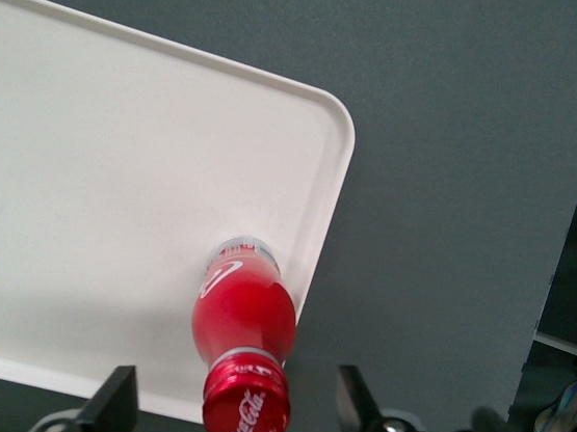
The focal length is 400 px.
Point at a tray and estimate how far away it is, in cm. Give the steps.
Location: (76, 230)
Opposite edges: (65, 391), (144, 33)
Size in the image = √((144 - 65)² + (391 - 33)²) = 367 px
Real size ≈ 25.4 cm
Distance from the camera = focal length × real size / size in the image = 400 × 25.4 / 367 = 27.7 cm
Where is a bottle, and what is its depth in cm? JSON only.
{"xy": [243, 318], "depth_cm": 17.5}
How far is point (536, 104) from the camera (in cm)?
29.6
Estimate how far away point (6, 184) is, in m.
0.271
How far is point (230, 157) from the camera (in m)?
0.280
